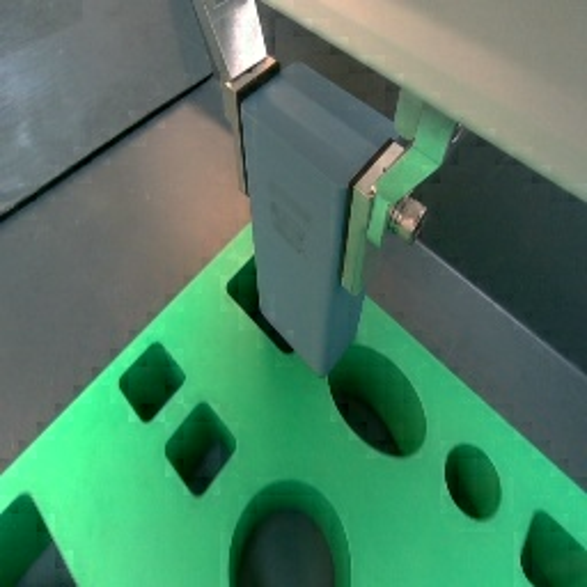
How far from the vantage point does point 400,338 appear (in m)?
0.205

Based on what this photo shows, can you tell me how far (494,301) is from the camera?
10.94 inches

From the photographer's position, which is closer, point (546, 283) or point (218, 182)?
point (546, 283)

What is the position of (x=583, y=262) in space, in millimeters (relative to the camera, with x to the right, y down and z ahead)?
(187, -15, 223)

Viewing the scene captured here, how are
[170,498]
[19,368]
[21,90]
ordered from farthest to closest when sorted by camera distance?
1. [21,90]
2. [19,368]
3. [170,498]

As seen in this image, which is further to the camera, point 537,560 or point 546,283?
point 546,283

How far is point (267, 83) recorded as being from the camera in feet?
0.426

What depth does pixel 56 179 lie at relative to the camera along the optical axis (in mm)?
320

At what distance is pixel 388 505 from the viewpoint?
6.52 inches

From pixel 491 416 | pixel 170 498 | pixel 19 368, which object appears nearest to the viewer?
pixel 170 498

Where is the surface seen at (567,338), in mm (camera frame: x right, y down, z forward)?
(199, 24, 251)

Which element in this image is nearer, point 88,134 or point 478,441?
point 478,441

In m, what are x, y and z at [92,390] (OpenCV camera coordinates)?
(-0.101, 0.038, 0.186)

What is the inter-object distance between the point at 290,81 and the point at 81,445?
0.159 m

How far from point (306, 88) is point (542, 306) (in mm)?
224

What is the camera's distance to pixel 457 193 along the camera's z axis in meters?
0.261

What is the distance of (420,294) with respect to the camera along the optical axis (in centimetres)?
28.0

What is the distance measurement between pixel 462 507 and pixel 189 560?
5.92 inches

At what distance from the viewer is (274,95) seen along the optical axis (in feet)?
0.416

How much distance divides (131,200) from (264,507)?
23.0 centimetres

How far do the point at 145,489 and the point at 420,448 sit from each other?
0.134m

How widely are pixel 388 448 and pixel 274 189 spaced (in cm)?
15.4

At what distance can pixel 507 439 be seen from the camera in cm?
18.1
